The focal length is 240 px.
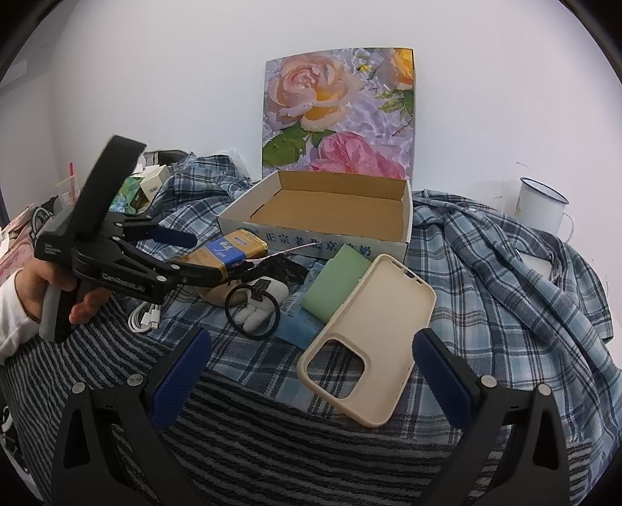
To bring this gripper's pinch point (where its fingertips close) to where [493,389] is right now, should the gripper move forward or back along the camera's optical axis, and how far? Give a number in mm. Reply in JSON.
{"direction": "back", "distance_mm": 76}

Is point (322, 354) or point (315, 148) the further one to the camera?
point (315, 148)

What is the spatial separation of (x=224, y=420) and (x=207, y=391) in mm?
24

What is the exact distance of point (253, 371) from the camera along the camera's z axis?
167 mm

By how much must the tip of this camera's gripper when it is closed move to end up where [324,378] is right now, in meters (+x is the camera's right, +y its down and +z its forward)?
(0.009, 0.051, 0.032)

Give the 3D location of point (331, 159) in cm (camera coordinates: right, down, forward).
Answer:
(3.9, -18.1, 40.6)

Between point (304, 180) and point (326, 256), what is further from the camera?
point (304, 180)

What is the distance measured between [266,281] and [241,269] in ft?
0.124

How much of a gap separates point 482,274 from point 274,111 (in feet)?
1.494

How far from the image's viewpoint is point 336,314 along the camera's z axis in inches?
6.54

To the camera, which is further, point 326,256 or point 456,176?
point 456,176

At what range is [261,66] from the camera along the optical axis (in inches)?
15.37

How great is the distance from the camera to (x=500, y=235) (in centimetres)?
23.5

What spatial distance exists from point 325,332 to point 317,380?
4.0 cm

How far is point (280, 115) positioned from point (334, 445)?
502mm

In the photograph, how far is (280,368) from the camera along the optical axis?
169mm

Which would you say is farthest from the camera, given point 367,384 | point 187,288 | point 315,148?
point 315,148

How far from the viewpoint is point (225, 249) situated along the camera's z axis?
24.3 cm

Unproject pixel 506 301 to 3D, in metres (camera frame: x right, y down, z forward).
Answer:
(0.204, 0.043, 0.184)

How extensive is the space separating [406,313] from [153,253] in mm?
354

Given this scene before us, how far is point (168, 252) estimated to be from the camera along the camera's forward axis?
31.6 cm

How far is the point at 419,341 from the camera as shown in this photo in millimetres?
97

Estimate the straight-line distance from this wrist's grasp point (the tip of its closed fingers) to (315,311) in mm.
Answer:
47

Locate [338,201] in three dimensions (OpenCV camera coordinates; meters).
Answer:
(0.046, -0.098, 0.389)

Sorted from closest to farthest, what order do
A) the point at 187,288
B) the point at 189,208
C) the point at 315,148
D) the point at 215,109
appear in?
the point at 187,288 → the point at 189,208 → the point at 315,148 → the point at 215,109

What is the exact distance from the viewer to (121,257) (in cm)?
13.3

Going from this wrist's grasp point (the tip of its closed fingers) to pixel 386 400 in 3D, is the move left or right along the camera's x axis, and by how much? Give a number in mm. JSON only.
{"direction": "right", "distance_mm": 49}
